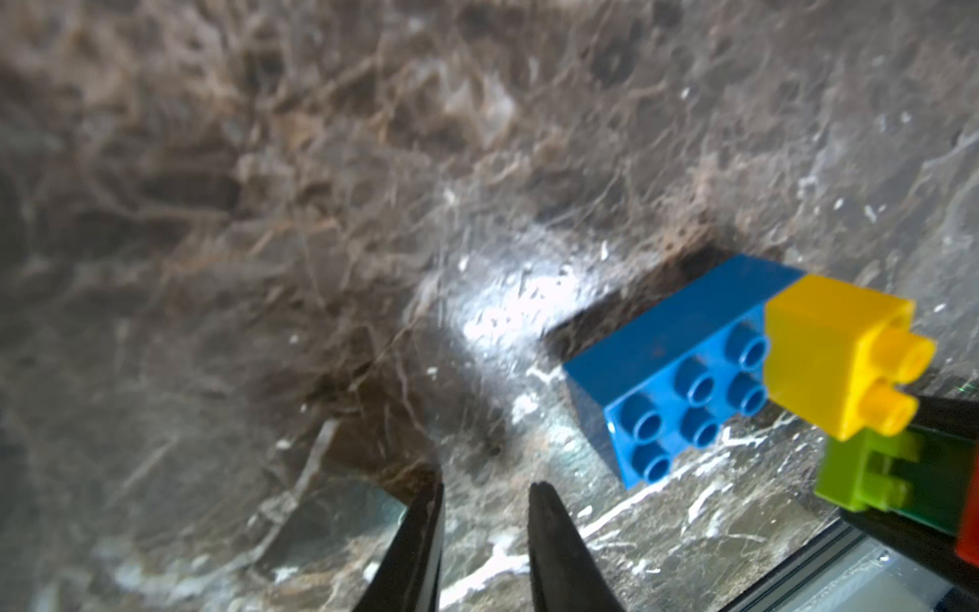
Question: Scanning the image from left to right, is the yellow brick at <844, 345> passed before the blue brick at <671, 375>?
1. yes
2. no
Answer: 2.

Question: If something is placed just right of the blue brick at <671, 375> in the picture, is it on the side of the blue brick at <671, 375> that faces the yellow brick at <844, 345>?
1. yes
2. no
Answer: 1.

